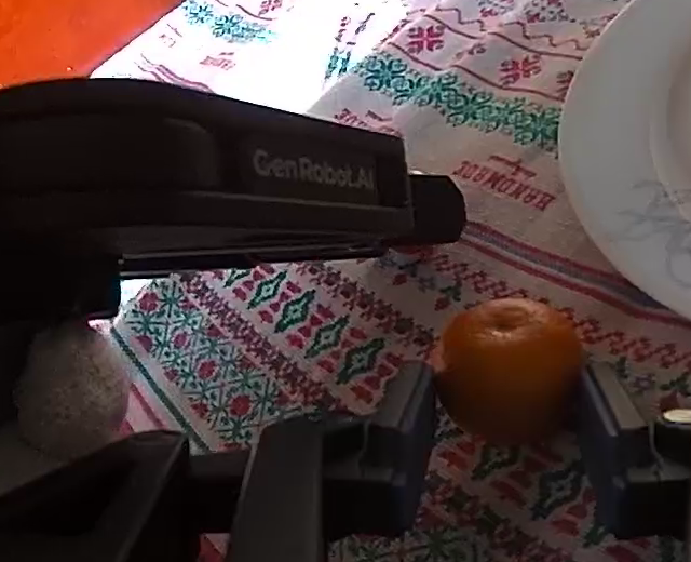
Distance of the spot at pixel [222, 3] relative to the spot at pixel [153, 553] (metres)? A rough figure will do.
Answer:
0.42
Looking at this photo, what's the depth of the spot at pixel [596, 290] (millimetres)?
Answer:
189
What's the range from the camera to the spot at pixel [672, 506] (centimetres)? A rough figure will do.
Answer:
9
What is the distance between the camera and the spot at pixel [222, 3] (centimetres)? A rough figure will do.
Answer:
45
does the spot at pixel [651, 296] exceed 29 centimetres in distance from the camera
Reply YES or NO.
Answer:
NO.
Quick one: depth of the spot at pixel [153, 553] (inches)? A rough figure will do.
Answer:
3
